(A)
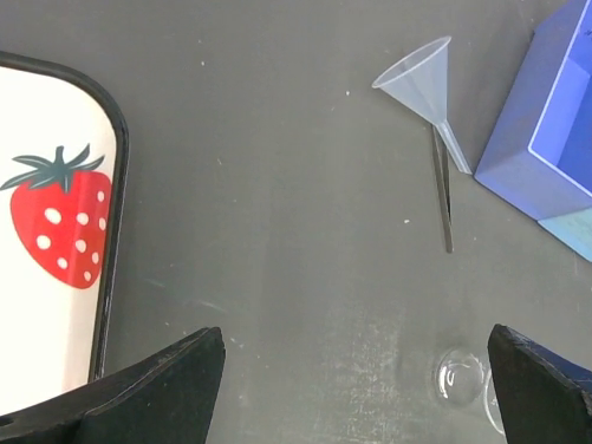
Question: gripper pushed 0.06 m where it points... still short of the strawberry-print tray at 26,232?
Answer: Yes

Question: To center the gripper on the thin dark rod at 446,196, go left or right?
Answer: Right

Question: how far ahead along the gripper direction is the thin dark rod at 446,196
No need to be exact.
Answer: ~0.21 m

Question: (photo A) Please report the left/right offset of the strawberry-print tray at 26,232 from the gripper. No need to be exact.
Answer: Left by 0.19 m

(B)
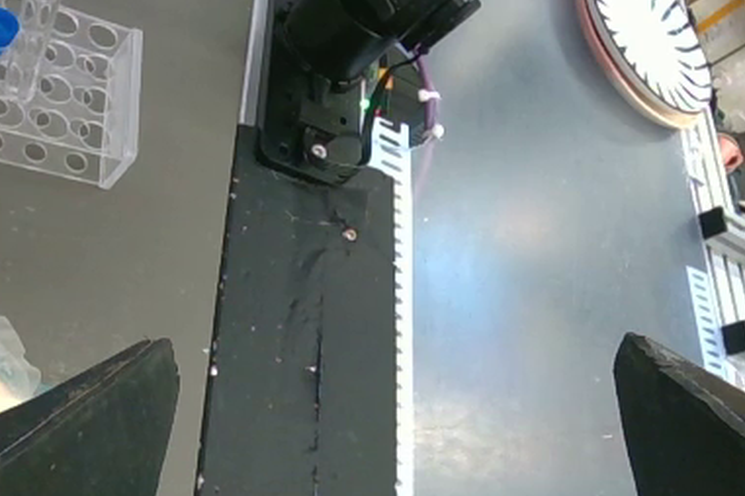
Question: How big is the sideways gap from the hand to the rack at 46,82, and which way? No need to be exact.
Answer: Left by 0.17 m

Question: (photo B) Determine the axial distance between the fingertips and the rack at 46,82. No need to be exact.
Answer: ~0.23 m

